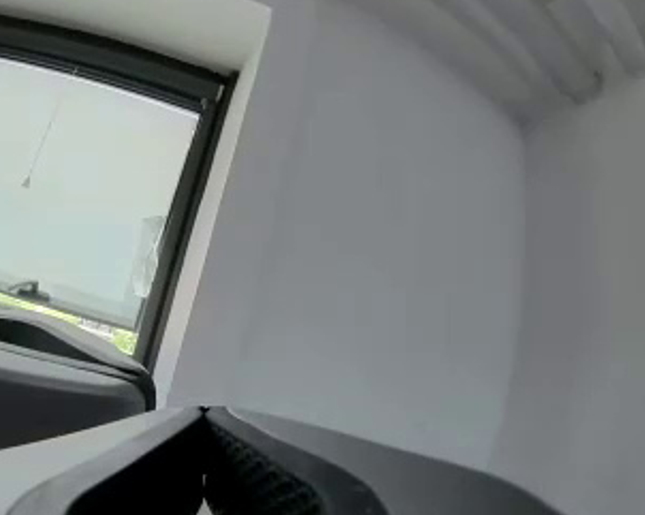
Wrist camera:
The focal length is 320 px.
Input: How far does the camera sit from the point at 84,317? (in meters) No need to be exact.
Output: 0.81 m
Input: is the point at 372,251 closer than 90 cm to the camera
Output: yes
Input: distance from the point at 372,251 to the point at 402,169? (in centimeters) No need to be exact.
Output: 21 cm
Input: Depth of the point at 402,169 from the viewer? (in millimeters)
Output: 766 mm
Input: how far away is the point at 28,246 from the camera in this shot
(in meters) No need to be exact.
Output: 0.71 m
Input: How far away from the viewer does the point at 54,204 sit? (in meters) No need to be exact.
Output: 0.74 m
